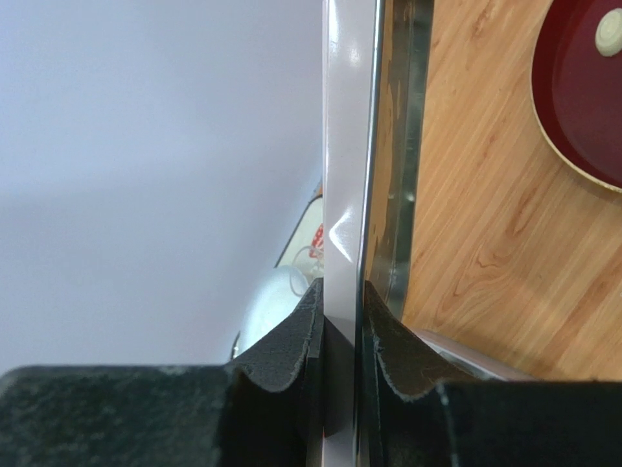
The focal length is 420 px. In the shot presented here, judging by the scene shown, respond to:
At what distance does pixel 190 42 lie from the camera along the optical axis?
554 millimetres

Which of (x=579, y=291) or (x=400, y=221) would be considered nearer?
(x=400, y=221)

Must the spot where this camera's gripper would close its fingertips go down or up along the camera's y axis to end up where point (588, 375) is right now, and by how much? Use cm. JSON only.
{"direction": "down", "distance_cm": 8.7}

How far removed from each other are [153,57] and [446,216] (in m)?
0.41

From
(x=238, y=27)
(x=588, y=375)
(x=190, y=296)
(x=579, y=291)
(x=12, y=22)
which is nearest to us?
(x=588, y=375)

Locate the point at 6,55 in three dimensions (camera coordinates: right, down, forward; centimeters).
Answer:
(-33.9, -19.9, 49.9)

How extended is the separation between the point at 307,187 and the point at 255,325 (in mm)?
241

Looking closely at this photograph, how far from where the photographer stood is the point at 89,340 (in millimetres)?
710

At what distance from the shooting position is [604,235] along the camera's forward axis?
1.031ft

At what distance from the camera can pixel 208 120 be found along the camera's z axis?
0.61m

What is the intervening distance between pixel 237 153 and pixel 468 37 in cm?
35.5

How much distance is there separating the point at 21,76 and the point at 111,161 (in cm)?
13.3

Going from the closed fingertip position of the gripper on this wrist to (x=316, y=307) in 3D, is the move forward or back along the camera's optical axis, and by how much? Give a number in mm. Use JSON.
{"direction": "back", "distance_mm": 38}

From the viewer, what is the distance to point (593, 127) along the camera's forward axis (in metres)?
0.34

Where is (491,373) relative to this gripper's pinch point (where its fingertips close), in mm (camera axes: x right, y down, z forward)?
(131, 91, 172)

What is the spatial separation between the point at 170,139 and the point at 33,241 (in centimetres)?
23.3

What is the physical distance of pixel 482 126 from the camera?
443 millimetres

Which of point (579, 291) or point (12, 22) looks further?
point (12, 22)

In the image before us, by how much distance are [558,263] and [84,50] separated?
56.5 centimetres

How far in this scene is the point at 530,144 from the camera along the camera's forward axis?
390 mm

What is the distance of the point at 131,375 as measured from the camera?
34 mm

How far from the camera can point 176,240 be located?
2.232ft

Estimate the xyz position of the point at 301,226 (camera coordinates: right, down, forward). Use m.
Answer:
(-0.013, -0.012, 0.678)

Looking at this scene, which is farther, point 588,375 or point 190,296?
point 190,296

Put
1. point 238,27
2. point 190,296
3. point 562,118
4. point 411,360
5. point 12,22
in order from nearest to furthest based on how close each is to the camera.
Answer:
point 411,360
point 562,118
point 12,22
point 238,27
point 190,296

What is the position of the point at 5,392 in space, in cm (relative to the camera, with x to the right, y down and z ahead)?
(-2.4, 1.3, 3.5)

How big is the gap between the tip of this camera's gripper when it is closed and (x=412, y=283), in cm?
34.0
